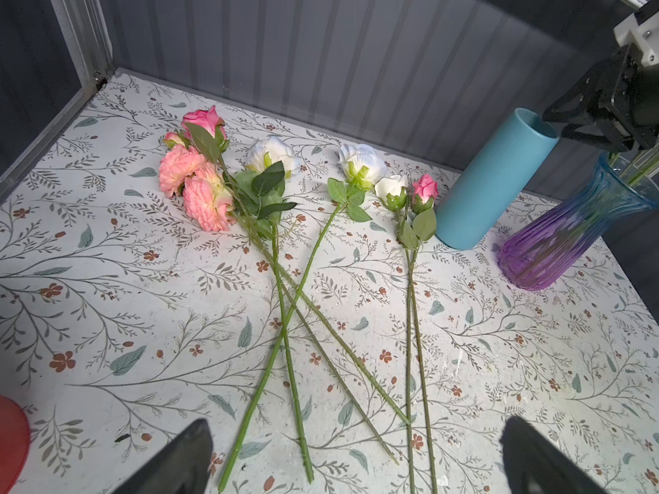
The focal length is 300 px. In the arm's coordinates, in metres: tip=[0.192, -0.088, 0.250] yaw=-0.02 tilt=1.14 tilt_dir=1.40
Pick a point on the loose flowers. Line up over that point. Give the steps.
Loose flowers: pixel (271, 183)
Where the gripper would land: (273, 486)
Gap right in the image ≈ -0.058 m
Gap up in the image ≈ 0.327 m
Image right, in the arm's axes = (cos(yaw), sin(yaw)) = (cos(-0.02), sin(-0.02)) = (1.000, -0.020)
Image up, in the arm's axes = (-sin(yaw), cos(yaw)) = (0.020, 1.000)
Move = gap right × image right + gap up × image up = -0.058 × (1.000, -0.020) + 0.327 × (0.020, 1.000) = (-0.051, 0.328) m
Target = tip + move = (0.192, -0.088) + (-0.051, 0.328) = (0.141, 0.240) m
Length of the move = √((-0.051)² + 0.328²) = 0.332 m
Lined up already (within 0.02 m)? 0.332 ≥ 0.02, so no
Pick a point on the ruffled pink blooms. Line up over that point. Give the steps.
Ruffled pink blooms: pixel (203, 202)
Where the gripper would land: (273, 486)
Gap right in the image ≈ -0.129 m
Gap up in the image ≈ 0.263 m
Image right, in the arm's axes = (cos(yaw), sin(yaw)) = (cos(-0.02), sin(-0.02)) = (1.000, -0.020)
Image up, in the arm's axes = (-sin(yaw), cos(yaw)) = (0.020, 1.000)
Move = gap right × image right + gap up × image up = -0.129 × (1.000, -0.020) + 0.263 × (0.020, 1.000) = (-0.124, 0.266) m
Target = tip + move = (0.192, -0.088) + (-0.124, 0.266) = (0.068, 0.178) m
Length of the move = √((-0.124)² + 0.266²) = 0.293 m
Lined up already (within 0.02 m)? 0.293 ≥ 0.02, so no
